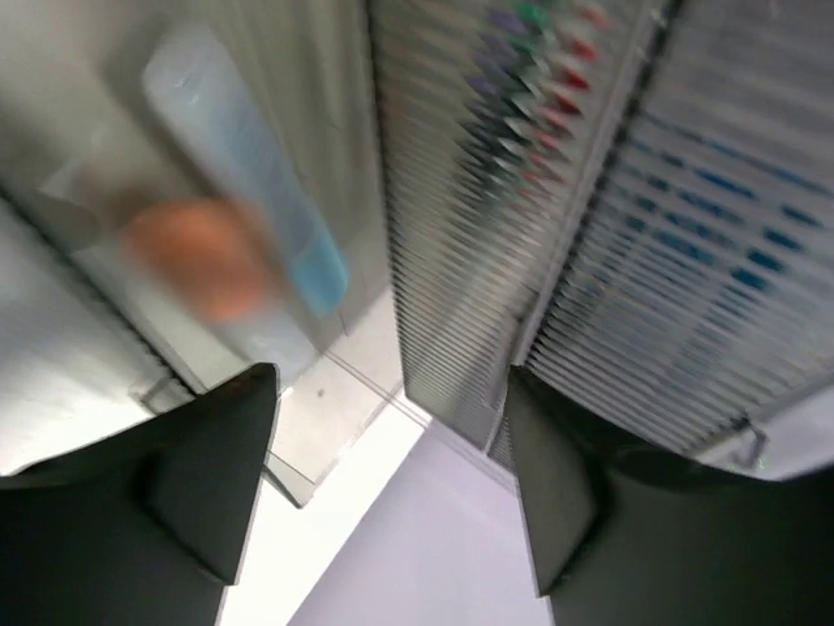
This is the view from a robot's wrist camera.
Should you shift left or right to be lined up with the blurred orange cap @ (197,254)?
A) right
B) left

B

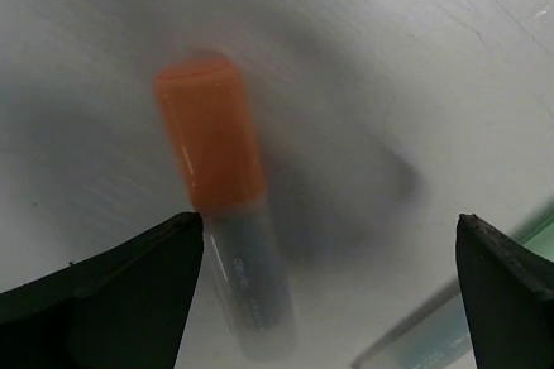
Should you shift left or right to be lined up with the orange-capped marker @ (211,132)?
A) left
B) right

A

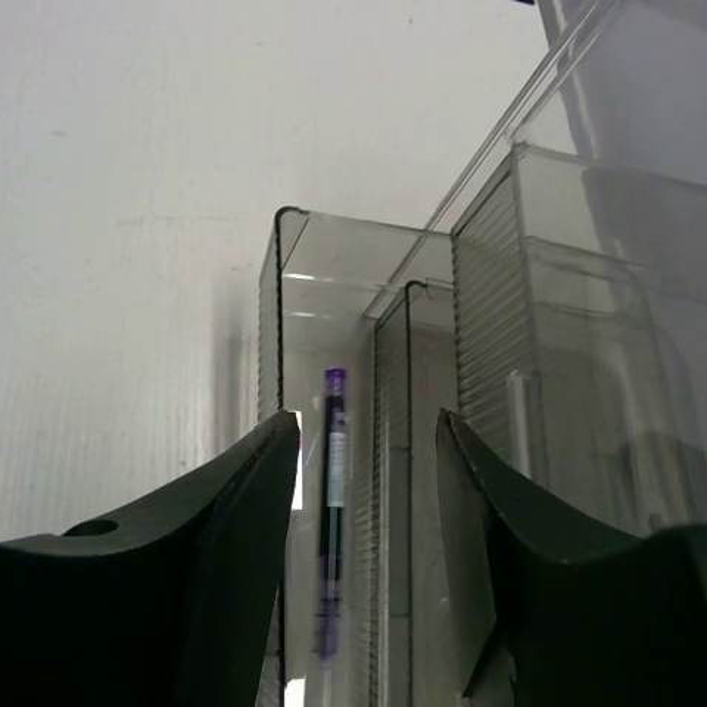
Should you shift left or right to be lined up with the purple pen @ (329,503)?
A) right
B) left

B

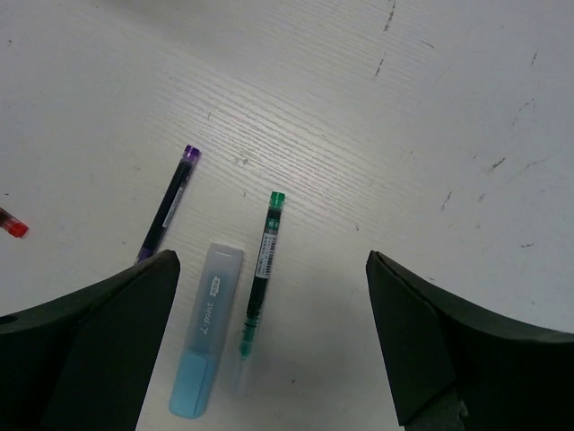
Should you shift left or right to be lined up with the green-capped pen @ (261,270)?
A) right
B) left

B

